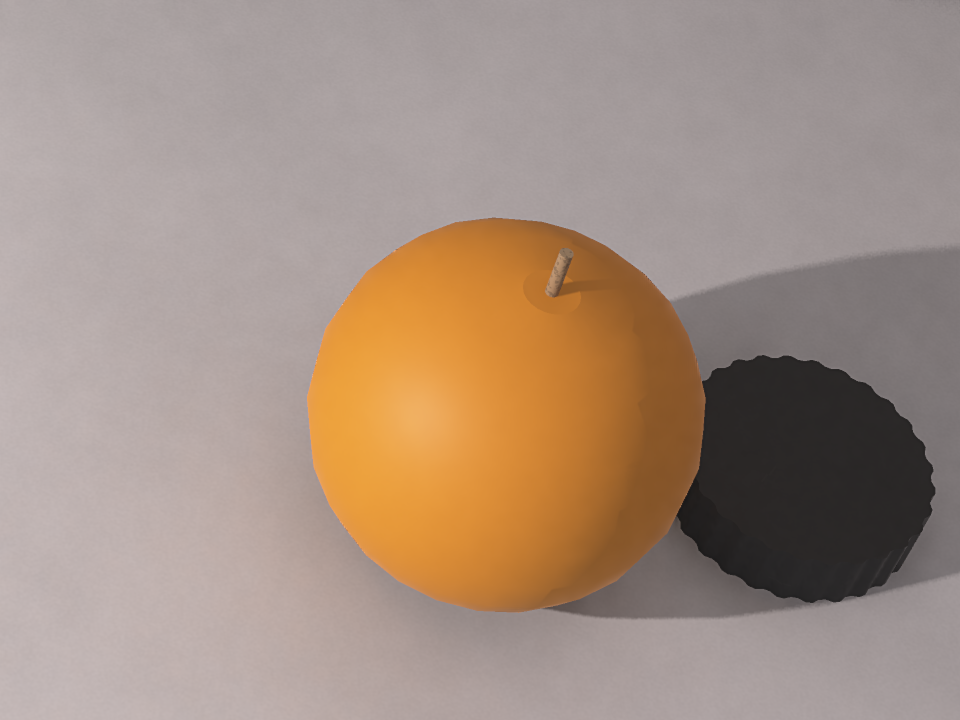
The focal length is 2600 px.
1. Quick one: depth of the cap at (805, 480) (millimetres)? Roughly is fine. Tell me briefly.
I'd estimate 520 millimetres.
2. How far from the camera would you say the point at (326, 299) is (millimetres)? Roughly is fine. Tell me briefly.
Roughly 540 millimetres from the viewpoint.
3. Depth of the point at (884, 539) from the viewer (millimetres)? Roughly is fine. Tell me briefly.
Its depth is about 515 millimetres.
4. Given 1100 millimetres, is the point at (847, 111) nearer the camera than that?
Yes.
5. At what distance from the camera does the point at (571, 380) appear (millimetres)? Roughly is fine. Tell me briefly.
Around 451 millimetres.
6. I'd like the distance from the camera to the point at (378, 373). I need it in millimetres. Roughly is fine. Tell me briefly.
It's roughly 457 millimetres from the lens.
7. How far is the point at (782, 646) from me, looking through this camera (millimetres)? Roughly is fine. Tell me briefly.
508 millimetres from the camera.
